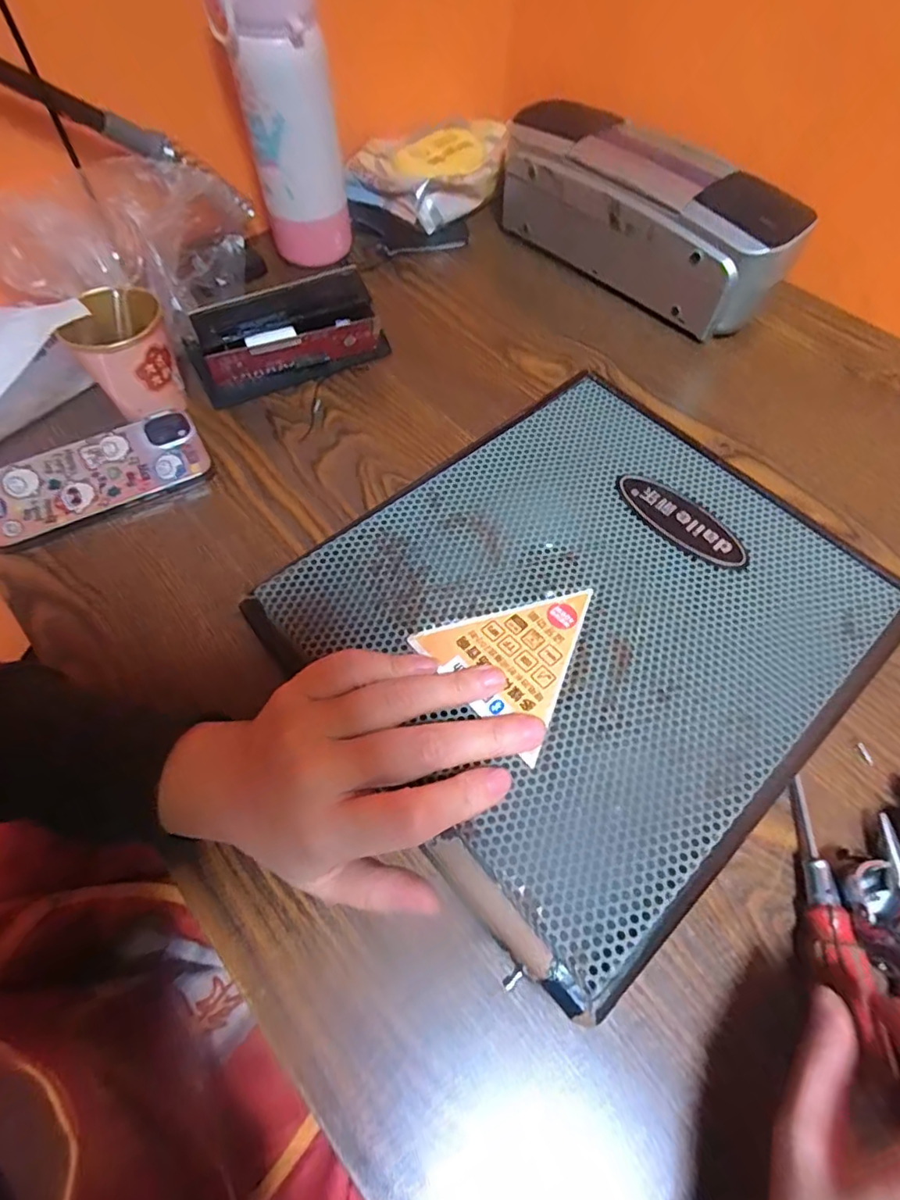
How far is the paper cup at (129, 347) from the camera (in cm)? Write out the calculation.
Endpoints: (99, 288), (139, 421)
Real size: about 10.2 cm
Apparent size = sqrt((139 - 99)^2 + (421 - 288)^2) = 139 px
Focal length: about 560 px
Distance from the camera = focal length * real size / apparent size = 560 * 10.2 / 139 = 41.1 cm
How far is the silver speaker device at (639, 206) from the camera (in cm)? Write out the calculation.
Endpoints: (510, 121), (785, 277)
Real size: about 28.6 cm
Apparent size = sqrt((785 - 510)^2 + (277 - 121)^2) = 316 px
Distance from the camera = focal length * real size / apparent size = 560 * 28.6 / 316 = 50.7 cm
